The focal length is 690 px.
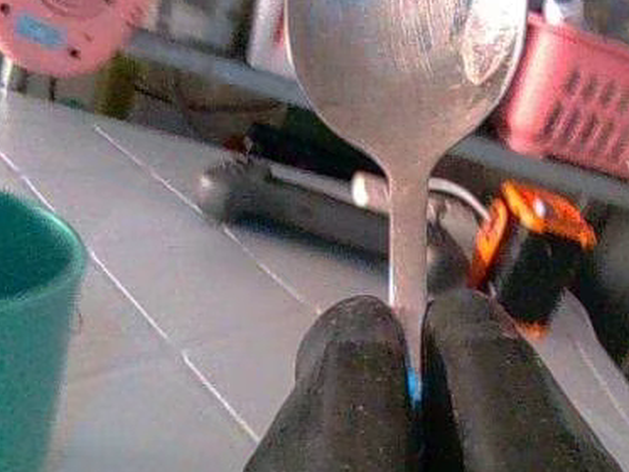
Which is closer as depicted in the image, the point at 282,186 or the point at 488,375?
the point at 488,375

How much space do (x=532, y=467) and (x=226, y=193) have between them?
0.43 meters

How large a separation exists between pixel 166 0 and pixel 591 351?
48.6 cm

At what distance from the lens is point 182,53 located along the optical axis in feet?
2.13

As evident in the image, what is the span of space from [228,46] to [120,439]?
487mm

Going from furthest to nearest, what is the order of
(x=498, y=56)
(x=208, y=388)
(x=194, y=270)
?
1. (x=194, y=270)
2. (x=208, y=388)
3. (x=498, y=56)

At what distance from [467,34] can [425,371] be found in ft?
0.19

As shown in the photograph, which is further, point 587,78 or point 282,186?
point 587,78

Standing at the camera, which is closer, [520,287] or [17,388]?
[17,388]

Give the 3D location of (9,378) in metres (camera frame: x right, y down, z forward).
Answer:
(-0.077, 0.036, 0.173)

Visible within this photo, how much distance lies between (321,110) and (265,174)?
38.8 centimetres

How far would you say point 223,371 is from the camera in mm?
328

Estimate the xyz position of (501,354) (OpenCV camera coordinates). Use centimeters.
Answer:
(2.0, 1.3, 7.2)

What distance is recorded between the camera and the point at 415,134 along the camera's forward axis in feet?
0.37

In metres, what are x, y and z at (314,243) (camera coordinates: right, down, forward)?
(0.001, 0.006, 0.515)

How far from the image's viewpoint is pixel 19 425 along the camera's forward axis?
18.6 cm

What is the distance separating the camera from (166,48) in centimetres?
64.7

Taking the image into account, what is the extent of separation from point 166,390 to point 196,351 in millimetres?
39

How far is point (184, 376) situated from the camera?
31.5 centimetres

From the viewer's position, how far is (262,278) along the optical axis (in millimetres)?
437

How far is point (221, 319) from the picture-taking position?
0.37 metres

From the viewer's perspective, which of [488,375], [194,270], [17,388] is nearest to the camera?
[488,375]

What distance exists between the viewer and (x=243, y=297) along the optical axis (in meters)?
0.41
